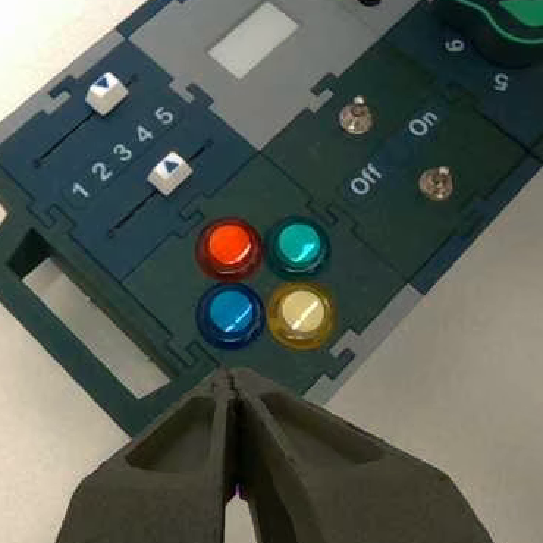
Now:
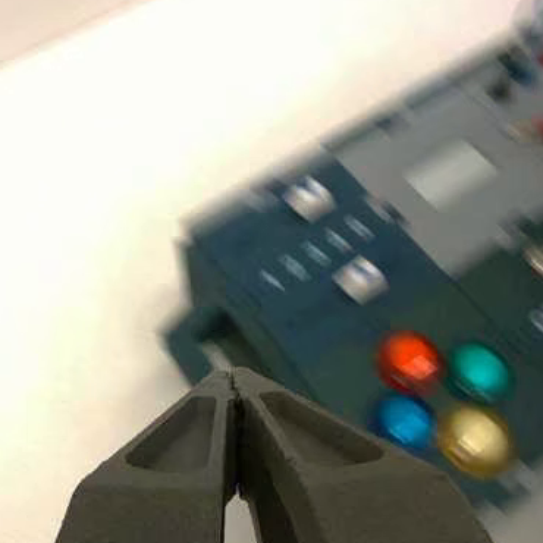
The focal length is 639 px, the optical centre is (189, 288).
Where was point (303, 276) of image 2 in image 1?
[112, 179]
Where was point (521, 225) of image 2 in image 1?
[328, 83]
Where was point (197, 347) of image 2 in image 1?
[12, 277]
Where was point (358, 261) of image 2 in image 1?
[167, 153]
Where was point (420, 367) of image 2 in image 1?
[242, 254]
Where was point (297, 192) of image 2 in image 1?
[91, 88]
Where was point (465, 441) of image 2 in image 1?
[294, 319]
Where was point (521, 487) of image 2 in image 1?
[349, 353]
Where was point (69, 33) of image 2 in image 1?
out of view
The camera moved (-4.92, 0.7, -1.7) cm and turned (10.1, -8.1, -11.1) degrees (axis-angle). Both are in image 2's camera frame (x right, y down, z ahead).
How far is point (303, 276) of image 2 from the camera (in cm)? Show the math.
In image 1: (112, 179)
Lens distortion: small
With the camera's turn undone = (112, 179) rotated by (-10.1, 8.1, 11.1) degrees = (214, 289)
Disparity in x = 214 - 303 = -89 px
Pixels from centre = 214 - 189 = 25 px
Depth = (focal length × move right - pixels from centre × move ahead) / disparity = (639 × (-4.92) - 25 × (-1.7)) / (-89) = (-3143.88 - (-42.5)) / (-89) = -3101.38 / (-89) = 34.8 cm
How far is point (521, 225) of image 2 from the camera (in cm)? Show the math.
In image 1: (328, 83)
Lens distortion: small
With the camera's turn undone = (328, 83) rotated by (-10.1, 8.1, 11.1) degrees = (446, 234)
Disparity in x = 446 - 521 = -75 px
Pixels from centre = 446 - 189 = 257 px
Depth = (focal length × move right - pixels from centre × move ahead) / disparity = (639 × (-4.92) - 257 × (-1.7)) / (-75) = (-3143.88 - (-436.9)) / (-75) = -2706.98 / (-75) = 36.1 cm
